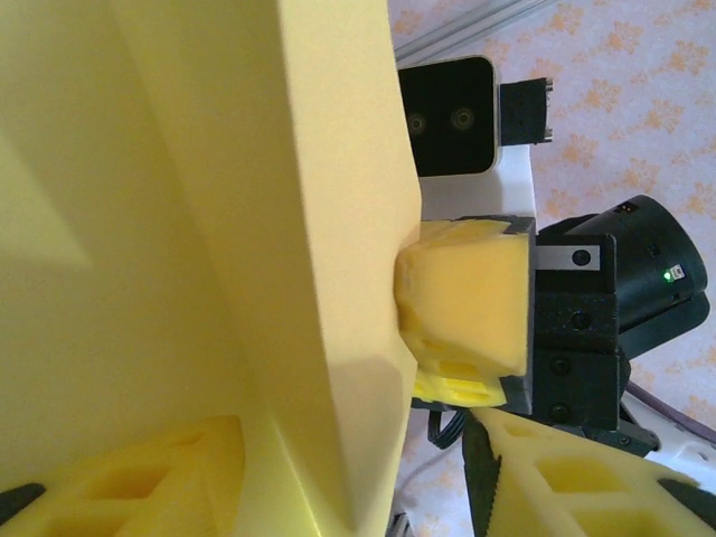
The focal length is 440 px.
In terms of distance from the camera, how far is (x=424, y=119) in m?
0.17

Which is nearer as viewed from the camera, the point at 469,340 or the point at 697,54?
the point at 469,340

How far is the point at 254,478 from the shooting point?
92mm

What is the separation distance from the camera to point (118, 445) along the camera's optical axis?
76 mm

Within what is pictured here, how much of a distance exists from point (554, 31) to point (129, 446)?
803 mm

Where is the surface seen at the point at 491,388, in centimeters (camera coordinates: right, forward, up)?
(3.4, 10.8, -2.9)

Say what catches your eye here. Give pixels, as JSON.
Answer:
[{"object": "paper", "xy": [201, 224]}]

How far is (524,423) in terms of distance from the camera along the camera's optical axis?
8.0cm

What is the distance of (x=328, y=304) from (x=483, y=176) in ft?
0.38

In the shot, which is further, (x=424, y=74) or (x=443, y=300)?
(x=424, y=74)

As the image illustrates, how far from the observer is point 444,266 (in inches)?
3.61

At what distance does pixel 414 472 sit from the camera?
705 millimetres

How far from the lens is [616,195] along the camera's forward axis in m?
0.63

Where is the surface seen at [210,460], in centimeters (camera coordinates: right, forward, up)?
(-2.3, 7.1, -3.1)

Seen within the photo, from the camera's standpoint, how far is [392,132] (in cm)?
8.2

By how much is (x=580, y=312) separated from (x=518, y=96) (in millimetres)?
79

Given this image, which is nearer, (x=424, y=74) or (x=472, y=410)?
(x=472, y=410)

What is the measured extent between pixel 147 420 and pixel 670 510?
0.08 m
